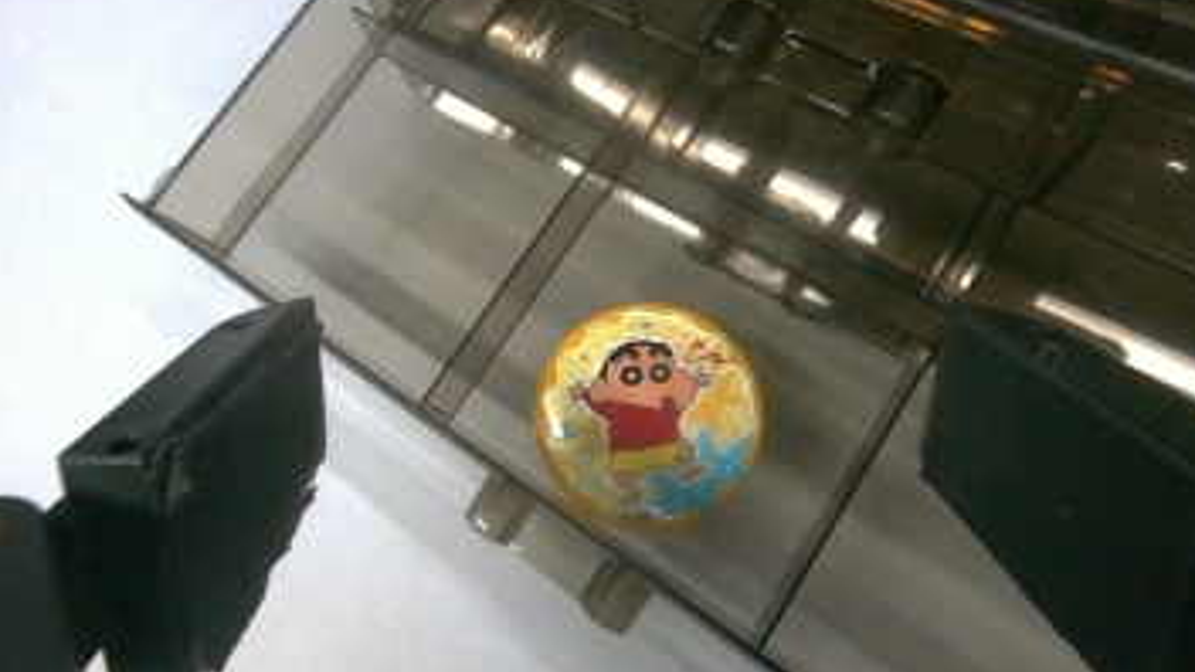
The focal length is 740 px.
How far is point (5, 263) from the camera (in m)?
0.23
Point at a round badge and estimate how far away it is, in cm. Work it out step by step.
Pixel: (646, 395)
Edges: (650, 303), (650, 527)
Apparent size = 527 − 303 = 224 px
Real size ≈ 4.3 cm
Depth = focal length × real size / apparent size = 740 × 4.3 / 224 = 14.2 cm
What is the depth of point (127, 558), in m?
0.06
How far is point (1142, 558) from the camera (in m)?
0.07
